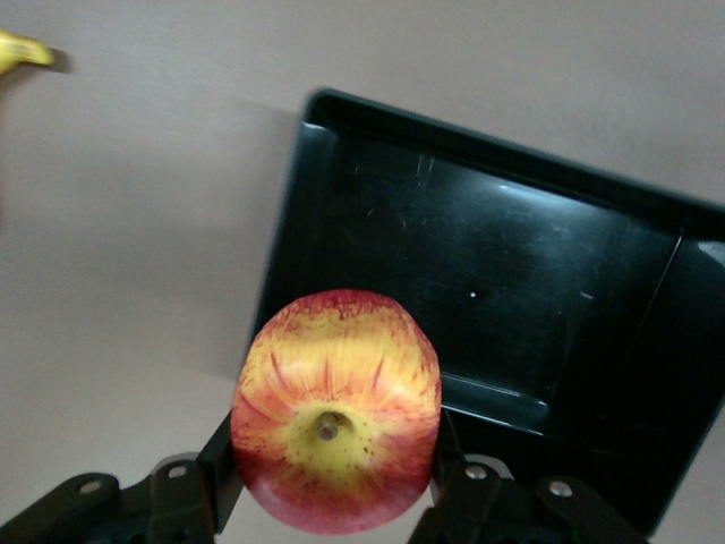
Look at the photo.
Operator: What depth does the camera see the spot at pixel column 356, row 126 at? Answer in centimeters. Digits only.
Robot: 34
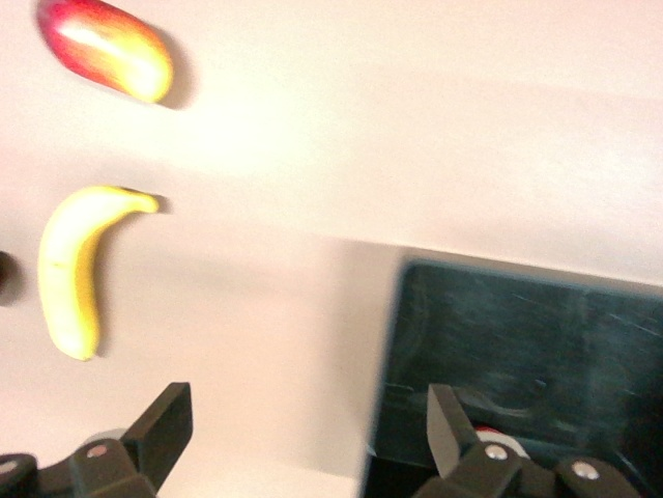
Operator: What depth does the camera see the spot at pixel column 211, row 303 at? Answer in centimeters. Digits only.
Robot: 41
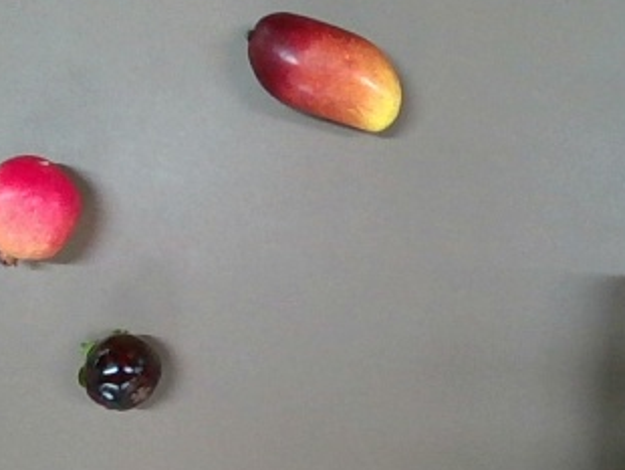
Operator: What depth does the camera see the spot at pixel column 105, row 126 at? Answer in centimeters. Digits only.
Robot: 64
